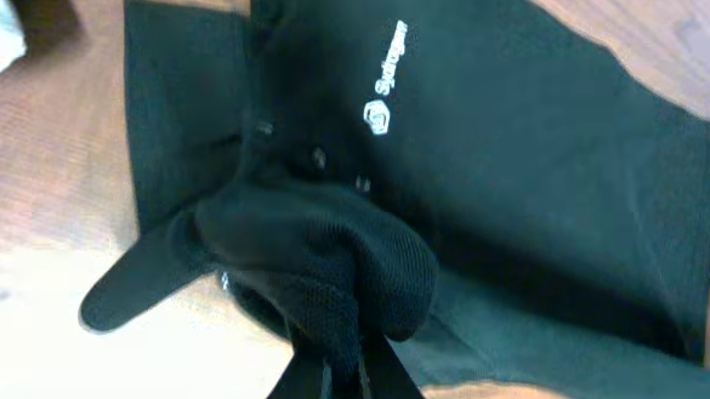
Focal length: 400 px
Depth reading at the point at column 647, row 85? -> around 42.9 centimetres
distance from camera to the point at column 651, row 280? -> around 40.0 centimetres
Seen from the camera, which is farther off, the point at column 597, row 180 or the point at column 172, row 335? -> the point at column 597, row 180
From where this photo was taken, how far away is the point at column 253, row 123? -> around 25.7 centimetres
